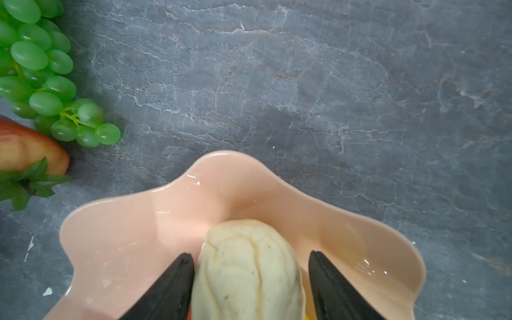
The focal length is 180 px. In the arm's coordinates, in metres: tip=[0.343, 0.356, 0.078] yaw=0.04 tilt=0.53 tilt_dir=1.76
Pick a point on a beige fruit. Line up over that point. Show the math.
Beige fruit: pixel (246, 271)
Where the gripper would land: (248, 261)
Error right in the image ≈ 0.000 m
Error up in the image ≈ 0.003 m
Image right, in the arm's axes = (cos(yaw), sin(yaw)) = (cos(0.04), sin(0.04)) = (0.999, 0.040)
Image up, in the arm's axes = (-sin(yaw), cos(yaw)) = (-0.040, 0.999)
Move = error right × image right + error up × image up = 0.000 × (0.999, 0.040) + 0.003 × (-0.040, 0.999) = (0.000, 0.003) m
Goal = tip + move = (0.343, 0.356) + (0.000, 0.003) = (0.343, 0.359) m
Distance to move = √(0.000² + 0.003²) = 0.003 m
Lined up already (within 0.02 m)? 0.003 < 0.02, so yes
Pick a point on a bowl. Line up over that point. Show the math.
Bowl: pixel (138, 235)
Where the gripper would land: (248, 261)
Error right in the image ≈ -0.082 m
Error up in the image ≈ 0.000 m
Image right, in the arm's axes = (cos(yaw), sin(yaw)) = (cos(0.04), sin(0.04)) = (0.999, 0.040)
Image up, in the arm's axes = (-sin(yaw), cos(yaw)) = (-0.040, 0.999)
Move = error right × image right + error up × image up = -0.082 × (0.999, 0.040) + 0.000 × (-0.040, 0.999) = (-0.082, -0.003) m
Goal = tip + move = (0.343, 0.356) + (-0.082, -0.003) = (0.261, 0.353) m
Distance to move = √((-0.082)² + (-0.003)²) = 0.082 m
Lined up already (within 0.02 m)? 0.082 ≥ 0.02, so no
